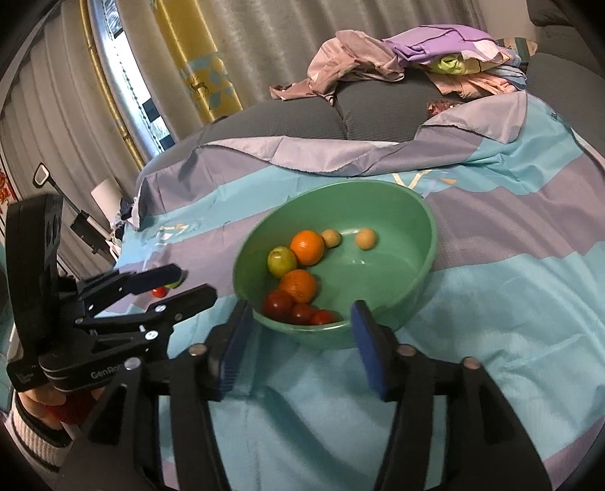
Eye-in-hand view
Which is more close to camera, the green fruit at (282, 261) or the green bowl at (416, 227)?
the green bowl
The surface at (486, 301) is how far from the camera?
18 cm
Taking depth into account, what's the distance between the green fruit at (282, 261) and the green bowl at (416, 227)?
15 cm
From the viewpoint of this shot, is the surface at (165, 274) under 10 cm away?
no
